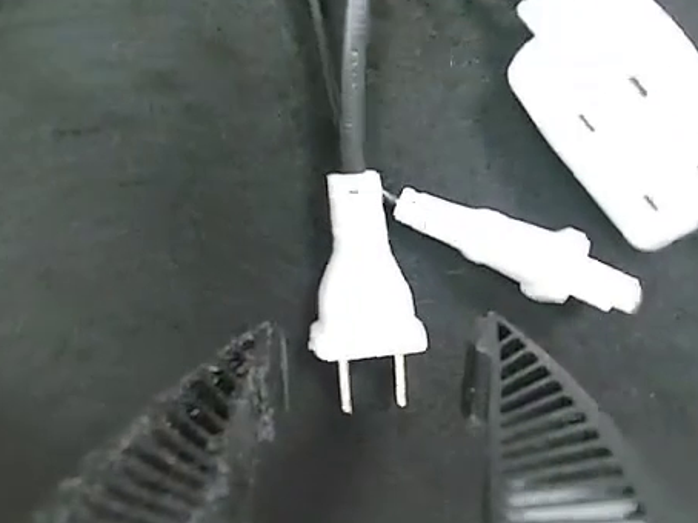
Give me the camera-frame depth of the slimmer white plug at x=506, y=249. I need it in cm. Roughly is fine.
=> 15
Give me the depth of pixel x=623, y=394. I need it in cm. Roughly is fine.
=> 17
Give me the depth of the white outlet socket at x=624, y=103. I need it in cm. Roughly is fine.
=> 14
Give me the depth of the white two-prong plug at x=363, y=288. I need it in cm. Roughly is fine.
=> 15
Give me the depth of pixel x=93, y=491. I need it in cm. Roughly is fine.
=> 9
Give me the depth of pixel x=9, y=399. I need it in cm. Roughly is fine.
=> 15
